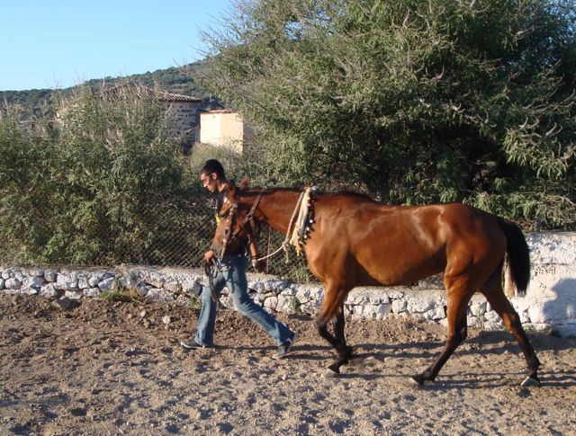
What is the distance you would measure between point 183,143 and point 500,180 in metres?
5.85

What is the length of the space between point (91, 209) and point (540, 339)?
593 centimetres

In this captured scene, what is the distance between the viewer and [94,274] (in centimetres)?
831

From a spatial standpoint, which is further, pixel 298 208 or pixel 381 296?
pixel 381 296

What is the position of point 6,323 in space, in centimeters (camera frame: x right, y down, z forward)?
(-335, 125, 745)

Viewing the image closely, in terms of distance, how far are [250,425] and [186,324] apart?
123 inches

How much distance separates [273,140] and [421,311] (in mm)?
2931

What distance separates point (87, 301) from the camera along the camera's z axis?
321 inches

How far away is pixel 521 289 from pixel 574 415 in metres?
1.33

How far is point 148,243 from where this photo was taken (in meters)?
8.54

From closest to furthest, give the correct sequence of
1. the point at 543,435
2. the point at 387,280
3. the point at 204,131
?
the point at 543,435, the point at 387,280, the point at 204,131

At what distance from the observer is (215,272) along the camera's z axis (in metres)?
6.40

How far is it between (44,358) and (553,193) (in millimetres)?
6035

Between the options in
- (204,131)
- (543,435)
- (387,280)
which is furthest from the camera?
(204,131)

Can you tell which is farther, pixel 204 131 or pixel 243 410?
pixel 204 131

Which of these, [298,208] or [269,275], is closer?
[298,208]

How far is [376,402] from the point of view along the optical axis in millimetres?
5191

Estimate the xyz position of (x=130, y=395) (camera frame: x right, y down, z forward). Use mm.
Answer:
(-1298, 1465, 5168)

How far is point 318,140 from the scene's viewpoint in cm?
770

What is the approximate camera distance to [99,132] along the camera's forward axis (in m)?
8.73

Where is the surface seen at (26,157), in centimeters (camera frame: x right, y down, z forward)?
(-370, -85, 884)

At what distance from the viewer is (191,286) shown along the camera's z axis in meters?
8.09

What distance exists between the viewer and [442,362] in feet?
18.7
